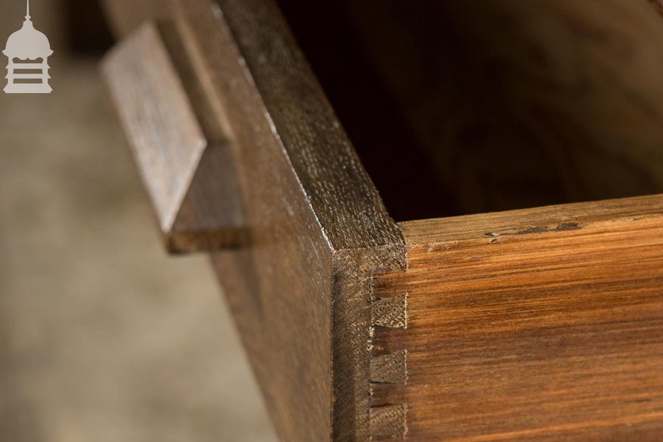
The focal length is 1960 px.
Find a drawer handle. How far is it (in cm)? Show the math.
Pixel: (177, 142)
Endpoints: (134, 32), (217, 248)
Span in pixels = sqrt((217 - 134)**2 + (248 - 32)**2) = 231 px
True span ~ 8.5 cm
Distance = focal length * true span / span in pixels = 1960 * 8.5 / 231 = 72.1 cm
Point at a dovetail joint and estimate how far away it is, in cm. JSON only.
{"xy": [387, 427], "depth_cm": 61.5}
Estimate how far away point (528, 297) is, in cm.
60.0
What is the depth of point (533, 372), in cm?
61.5
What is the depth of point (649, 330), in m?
0.617
